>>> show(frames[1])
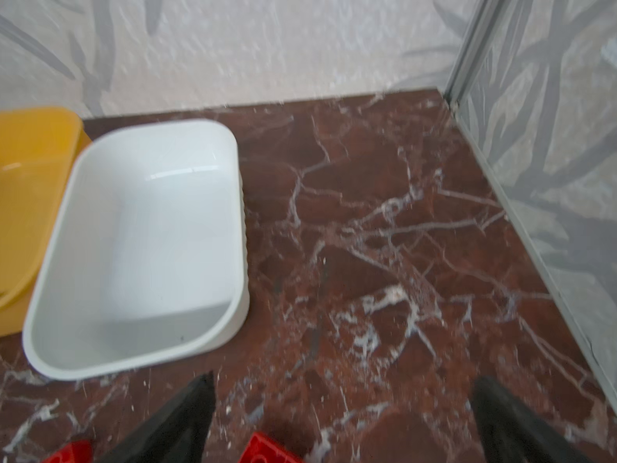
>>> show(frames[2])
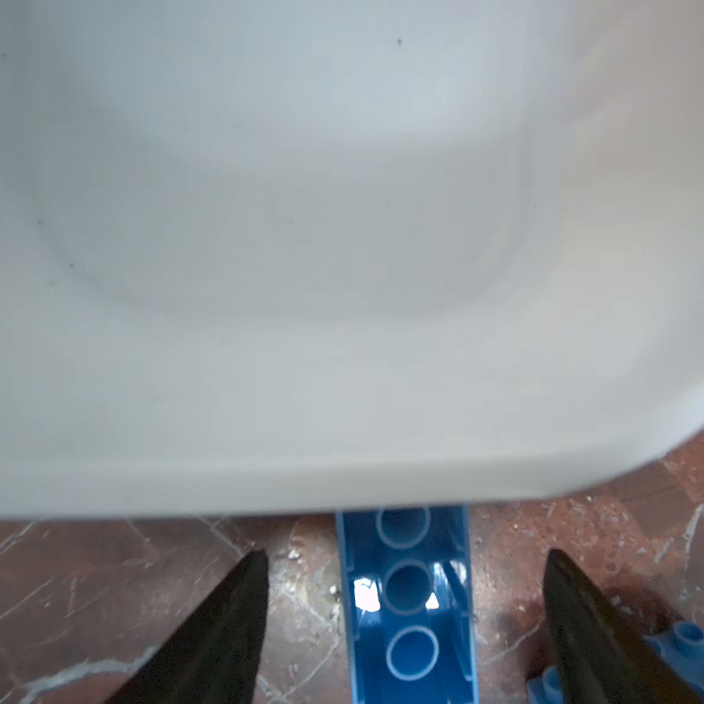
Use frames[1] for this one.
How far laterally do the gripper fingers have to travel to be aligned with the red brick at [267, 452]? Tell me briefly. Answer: Should be 5.6 centimetres to the left.
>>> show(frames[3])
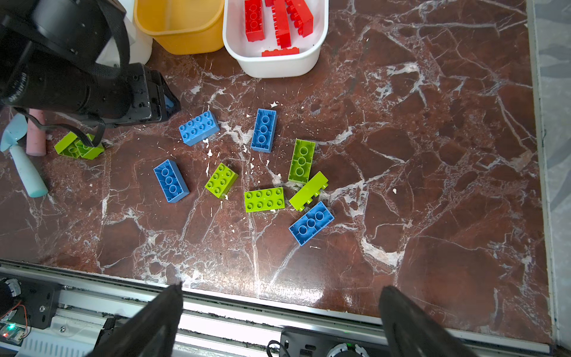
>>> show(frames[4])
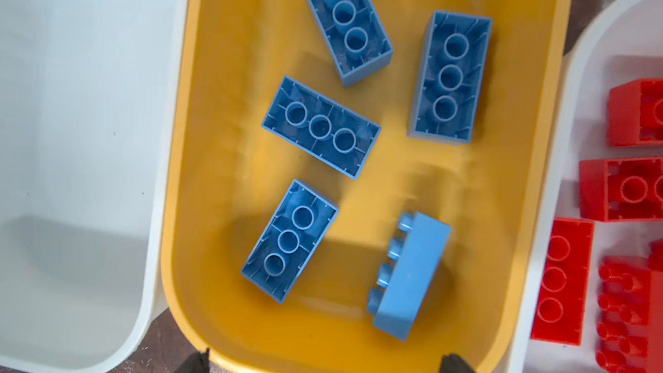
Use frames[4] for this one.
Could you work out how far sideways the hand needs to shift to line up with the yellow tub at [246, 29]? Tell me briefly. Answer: Estimate: 4.1 centimetres to the left.
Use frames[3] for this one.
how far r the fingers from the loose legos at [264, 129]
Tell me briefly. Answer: It's 28.1 centimetres.
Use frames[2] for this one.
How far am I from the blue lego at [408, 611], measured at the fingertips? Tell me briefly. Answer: I'd put it at 1.0 centimetres.
